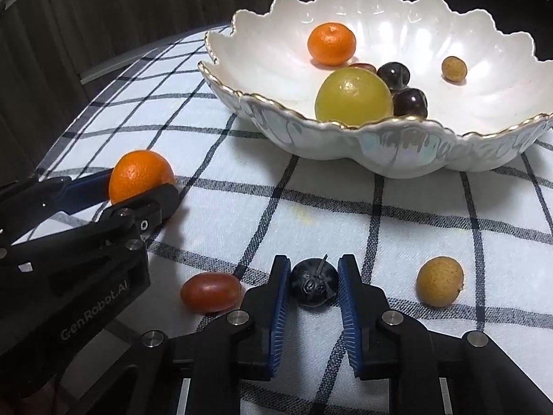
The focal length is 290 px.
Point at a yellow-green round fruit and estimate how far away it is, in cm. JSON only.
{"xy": [351, 97], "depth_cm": 15.4}
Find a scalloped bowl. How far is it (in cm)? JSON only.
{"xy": [483, 120], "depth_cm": 19.2}
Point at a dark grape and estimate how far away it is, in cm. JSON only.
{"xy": [393, 72], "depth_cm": 21.2}
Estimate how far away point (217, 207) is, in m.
0.165
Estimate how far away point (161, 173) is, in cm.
14.5
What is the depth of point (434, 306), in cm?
11.7
